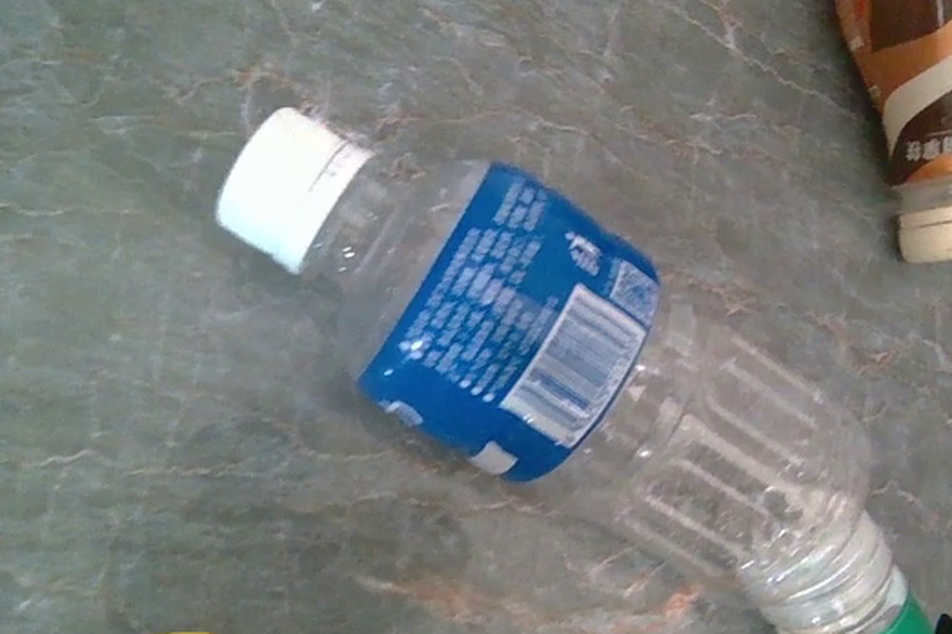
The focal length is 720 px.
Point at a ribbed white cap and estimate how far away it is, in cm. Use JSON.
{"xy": [295, 166], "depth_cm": 14.4}
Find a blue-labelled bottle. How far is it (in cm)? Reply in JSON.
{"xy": [510, 328], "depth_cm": 14.1}
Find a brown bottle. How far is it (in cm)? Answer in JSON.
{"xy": [927, 11], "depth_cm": 22.8}
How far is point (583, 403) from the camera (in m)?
0.148
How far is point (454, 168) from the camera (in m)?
0.154
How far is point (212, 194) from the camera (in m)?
0.179
